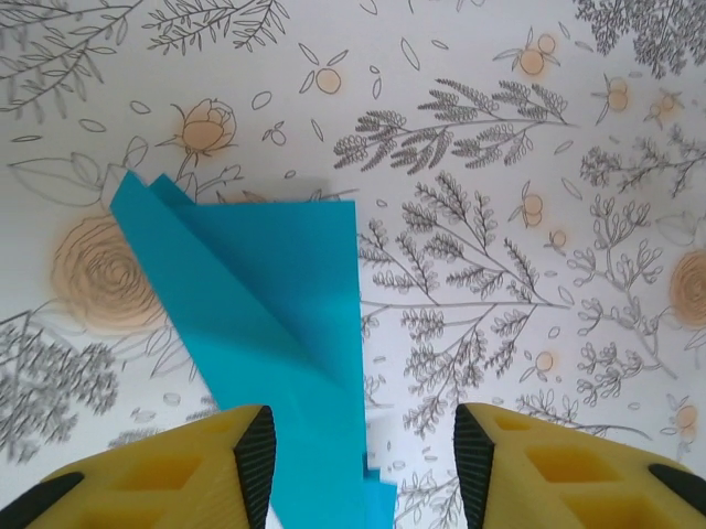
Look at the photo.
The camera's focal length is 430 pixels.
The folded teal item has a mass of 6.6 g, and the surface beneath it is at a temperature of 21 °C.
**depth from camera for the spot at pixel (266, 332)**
5.6 inches

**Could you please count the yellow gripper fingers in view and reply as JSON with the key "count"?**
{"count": 2}

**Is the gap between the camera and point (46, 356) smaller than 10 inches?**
Yes

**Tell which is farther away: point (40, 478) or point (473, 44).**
Point (473, 44)

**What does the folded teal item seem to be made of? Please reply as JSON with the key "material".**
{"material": "paper"}

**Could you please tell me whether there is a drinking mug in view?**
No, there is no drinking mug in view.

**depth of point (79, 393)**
5.5 inches

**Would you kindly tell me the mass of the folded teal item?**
The folded teal item has a mass of 6.6 g.

